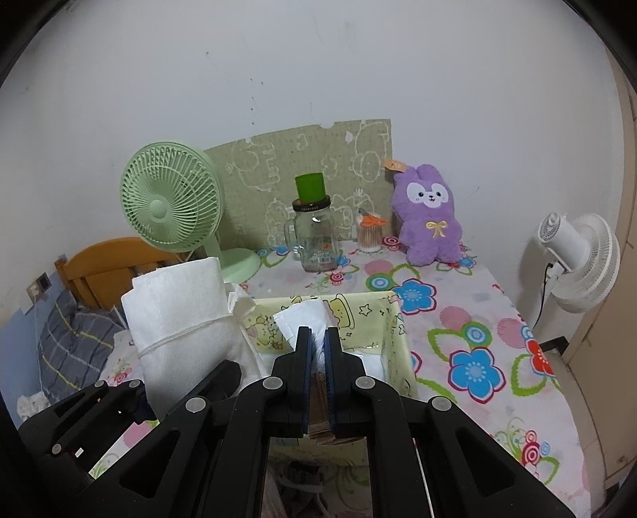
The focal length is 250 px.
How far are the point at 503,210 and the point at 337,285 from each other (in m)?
0.512

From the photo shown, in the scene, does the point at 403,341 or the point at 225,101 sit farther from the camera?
the point at 225,101

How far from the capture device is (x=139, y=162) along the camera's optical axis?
0.988ft

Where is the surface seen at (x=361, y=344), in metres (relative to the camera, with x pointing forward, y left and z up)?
(0.280, -0.053, -0.084)

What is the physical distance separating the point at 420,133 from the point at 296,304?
19.77 inches

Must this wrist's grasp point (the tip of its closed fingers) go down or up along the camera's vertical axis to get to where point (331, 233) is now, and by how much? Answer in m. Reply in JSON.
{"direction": "up", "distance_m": 0.110}

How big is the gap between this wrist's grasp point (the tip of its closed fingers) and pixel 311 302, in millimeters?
30

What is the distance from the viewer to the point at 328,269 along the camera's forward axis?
48.1cm

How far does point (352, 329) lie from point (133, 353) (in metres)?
0.397

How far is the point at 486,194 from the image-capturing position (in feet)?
1.618

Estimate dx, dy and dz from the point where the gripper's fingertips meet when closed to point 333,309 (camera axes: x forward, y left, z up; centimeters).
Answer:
(12.9, -1.7, -0.2)

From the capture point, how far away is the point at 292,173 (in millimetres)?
524

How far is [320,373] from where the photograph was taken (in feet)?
0.376

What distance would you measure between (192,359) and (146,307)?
0.113 feet

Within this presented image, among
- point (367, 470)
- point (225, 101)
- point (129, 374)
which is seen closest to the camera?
point (367, 470)

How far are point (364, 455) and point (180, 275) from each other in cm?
18.2

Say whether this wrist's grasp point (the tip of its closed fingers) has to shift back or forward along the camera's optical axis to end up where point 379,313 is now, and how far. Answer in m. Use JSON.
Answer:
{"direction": "forward", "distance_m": 0.128}

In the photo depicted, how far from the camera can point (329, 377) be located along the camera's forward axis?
0.279ft

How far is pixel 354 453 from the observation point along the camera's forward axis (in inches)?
5.84

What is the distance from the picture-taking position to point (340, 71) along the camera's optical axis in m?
0.386

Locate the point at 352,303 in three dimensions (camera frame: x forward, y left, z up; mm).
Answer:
(253, -38, -32)

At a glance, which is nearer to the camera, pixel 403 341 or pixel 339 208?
pixel 403 341

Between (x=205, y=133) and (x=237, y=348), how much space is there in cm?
55.7

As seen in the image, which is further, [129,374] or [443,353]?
[129,374]

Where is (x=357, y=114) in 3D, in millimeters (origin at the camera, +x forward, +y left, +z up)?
(440, -87, 337)

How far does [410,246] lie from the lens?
44.9cm

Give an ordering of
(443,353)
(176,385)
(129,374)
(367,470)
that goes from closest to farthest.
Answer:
(176,385), (367,470), (443,353), (129,374)
